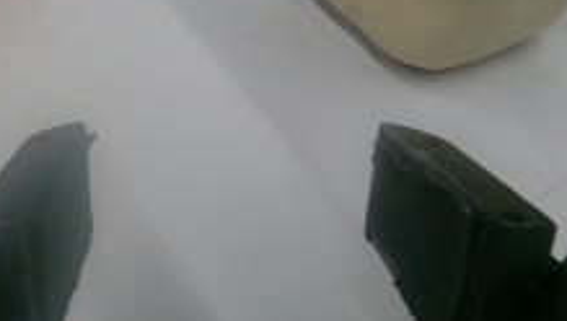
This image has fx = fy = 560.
range to point [304, 161]: 7.0 inches
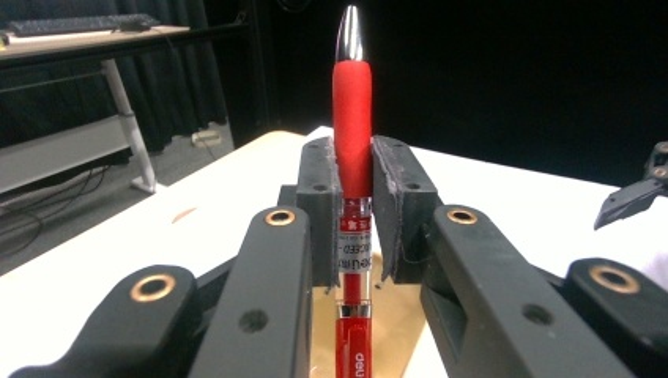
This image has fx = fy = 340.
range to point [449, 194]: 15.1 inches
